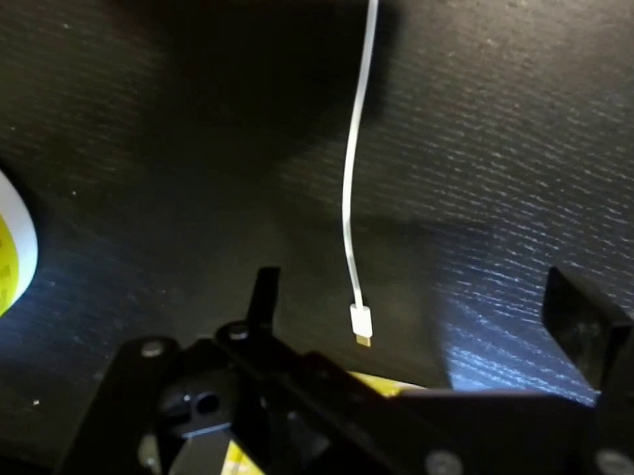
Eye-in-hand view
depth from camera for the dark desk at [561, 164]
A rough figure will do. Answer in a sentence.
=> The dark desk at [561, 164] appears at a camera distance of 8 inches.
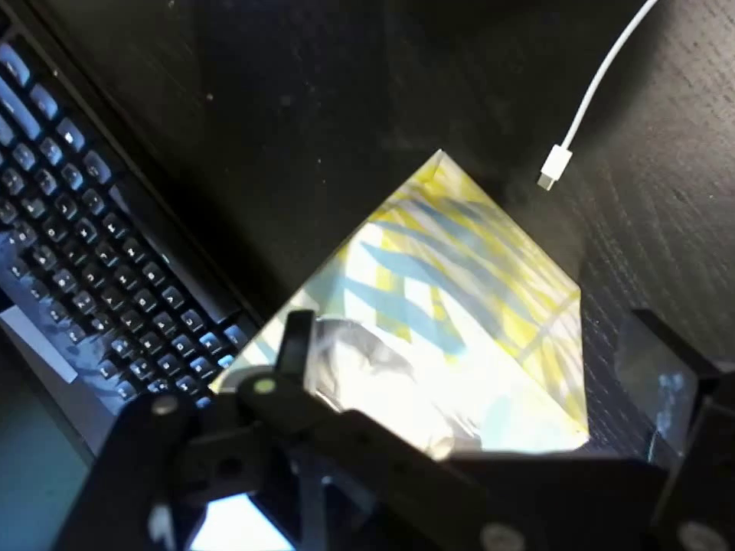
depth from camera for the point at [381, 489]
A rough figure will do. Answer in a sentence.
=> The point at [381, 489] appears at a camera distance of 3 inches.
